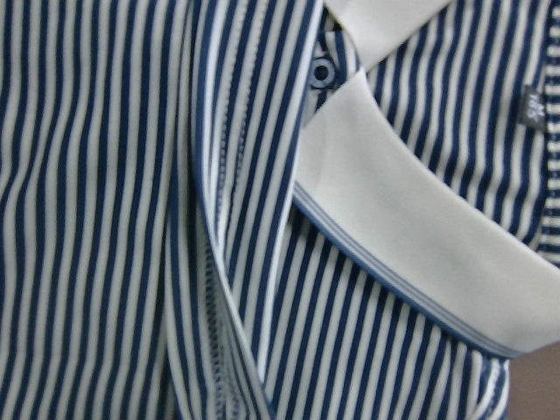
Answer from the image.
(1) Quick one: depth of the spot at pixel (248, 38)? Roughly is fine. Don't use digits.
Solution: One hundred thirty-four millimetres
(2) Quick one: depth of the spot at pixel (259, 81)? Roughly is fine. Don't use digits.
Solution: One hundred thirty-five millimetres
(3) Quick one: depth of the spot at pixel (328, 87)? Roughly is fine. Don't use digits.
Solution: One hundred forty-two millimetres
